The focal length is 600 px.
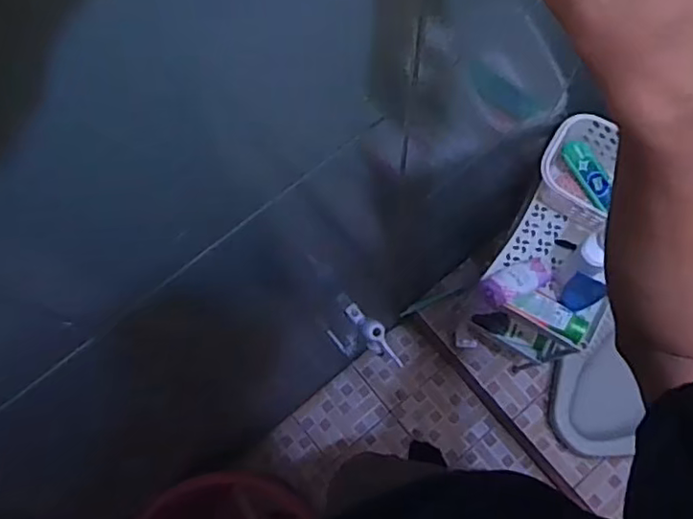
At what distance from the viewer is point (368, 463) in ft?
3.824

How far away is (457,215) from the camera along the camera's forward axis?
139.8 centimetres

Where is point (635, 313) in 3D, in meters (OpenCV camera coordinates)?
(0.180, 0.034, 0.366)

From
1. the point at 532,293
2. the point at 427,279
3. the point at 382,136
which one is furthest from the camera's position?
the point at 427,279

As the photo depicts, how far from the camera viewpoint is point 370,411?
166.0 cm

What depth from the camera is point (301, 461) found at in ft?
5.293

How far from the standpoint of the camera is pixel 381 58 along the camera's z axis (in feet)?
3.322

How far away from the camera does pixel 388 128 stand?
1107 millimetres

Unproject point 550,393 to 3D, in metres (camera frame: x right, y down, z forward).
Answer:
(0.501, 0.328, 1.452)

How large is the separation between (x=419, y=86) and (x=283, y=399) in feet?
3.219

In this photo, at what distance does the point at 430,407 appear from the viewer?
1.626 metres

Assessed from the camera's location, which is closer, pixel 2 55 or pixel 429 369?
pixel 2 55

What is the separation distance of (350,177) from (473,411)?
0.751 m

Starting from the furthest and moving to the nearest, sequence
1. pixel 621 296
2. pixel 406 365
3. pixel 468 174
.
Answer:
pixel 406 365 > pixel 468 174 > pixel 621 296

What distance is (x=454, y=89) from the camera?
3.478 ft

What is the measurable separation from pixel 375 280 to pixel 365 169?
33.5cm

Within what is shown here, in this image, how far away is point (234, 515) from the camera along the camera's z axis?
57.13 inches

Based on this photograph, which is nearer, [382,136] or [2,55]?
[2,55]

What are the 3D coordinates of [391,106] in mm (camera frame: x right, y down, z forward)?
(80, -270, 1060)

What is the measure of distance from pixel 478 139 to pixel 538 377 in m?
0.666

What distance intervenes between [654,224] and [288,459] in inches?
57.62

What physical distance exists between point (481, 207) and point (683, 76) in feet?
4.005

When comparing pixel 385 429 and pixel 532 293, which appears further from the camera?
pixel 385 429
